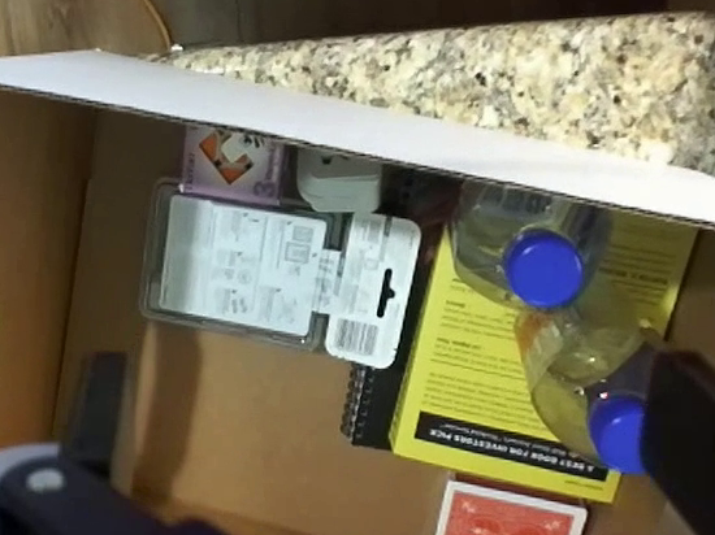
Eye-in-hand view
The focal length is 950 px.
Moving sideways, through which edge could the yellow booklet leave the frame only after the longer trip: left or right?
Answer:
Left
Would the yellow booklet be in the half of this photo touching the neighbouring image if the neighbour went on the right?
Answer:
Yes
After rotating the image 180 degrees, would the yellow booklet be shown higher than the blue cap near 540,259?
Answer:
Yes
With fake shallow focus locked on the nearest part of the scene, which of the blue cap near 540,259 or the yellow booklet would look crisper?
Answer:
The blue cap
